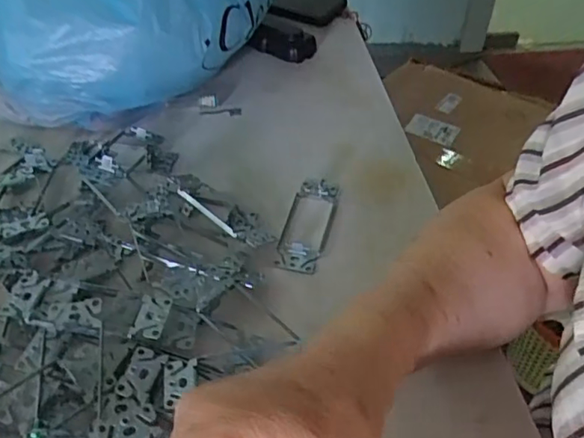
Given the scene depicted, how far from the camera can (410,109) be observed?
4.024ft

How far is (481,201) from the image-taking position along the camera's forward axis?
38.8 cm

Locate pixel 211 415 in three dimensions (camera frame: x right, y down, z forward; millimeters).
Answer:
(-30, 75, 210)

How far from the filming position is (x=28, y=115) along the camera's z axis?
54.3cm

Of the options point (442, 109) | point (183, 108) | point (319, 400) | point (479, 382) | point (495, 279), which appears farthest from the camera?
point (442, 109)

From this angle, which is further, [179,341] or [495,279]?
[179,341]

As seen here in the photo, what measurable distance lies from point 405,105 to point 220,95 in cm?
71.6

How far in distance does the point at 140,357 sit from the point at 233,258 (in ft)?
0.36

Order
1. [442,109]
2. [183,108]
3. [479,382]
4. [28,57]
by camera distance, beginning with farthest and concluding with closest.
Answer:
[442,109]
[183,108]
[28,57]
[479,382]

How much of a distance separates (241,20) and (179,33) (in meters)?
0.09

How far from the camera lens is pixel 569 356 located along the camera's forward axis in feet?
0.84

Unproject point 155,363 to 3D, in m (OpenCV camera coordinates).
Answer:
(-0.086, 0.091, 0.350)

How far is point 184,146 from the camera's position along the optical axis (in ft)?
1.80

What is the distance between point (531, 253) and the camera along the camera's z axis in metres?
0.36

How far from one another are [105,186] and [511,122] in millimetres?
980

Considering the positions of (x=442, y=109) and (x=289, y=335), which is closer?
(x=289, y=335)

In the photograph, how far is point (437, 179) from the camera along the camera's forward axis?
1.19 metres

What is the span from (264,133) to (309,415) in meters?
0.40

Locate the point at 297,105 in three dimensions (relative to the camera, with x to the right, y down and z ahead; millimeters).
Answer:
(6, -124, 605)

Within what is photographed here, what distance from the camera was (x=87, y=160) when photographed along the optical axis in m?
0.50

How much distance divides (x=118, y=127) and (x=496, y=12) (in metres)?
1.94

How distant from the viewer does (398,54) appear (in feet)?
7.26

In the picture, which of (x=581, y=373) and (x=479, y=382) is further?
(x=479, y=382)
